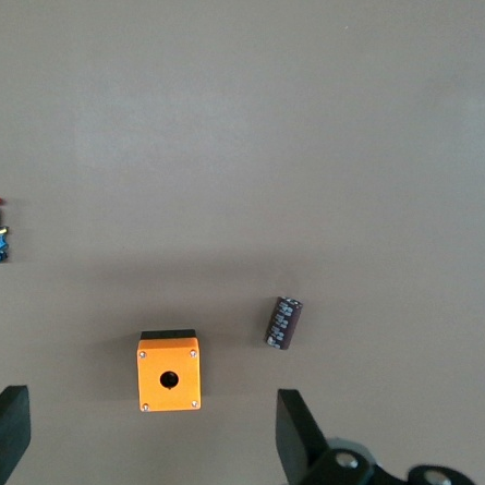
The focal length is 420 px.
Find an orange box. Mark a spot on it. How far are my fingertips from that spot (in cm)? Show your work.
Where the fingertips would meet: at (156, 399), depth ≈ 16.4 cm
Orange box: at (168, 355), depth ≈ 49.1 cm
Forward = object depth - fingertip depth = 49.1 - 16.4 = 32.7 cm
Right of the fingertips ≈ -0.8 cm
Down from the fingertips ≈ 6.8 cm
Distance = √(forward² + right² + down²) = √(32.7² + (-0.8)² + 6.8²) = 33.4 cm
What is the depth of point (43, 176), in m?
0.514
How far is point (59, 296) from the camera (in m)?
0.538
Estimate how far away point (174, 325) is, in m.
0.549
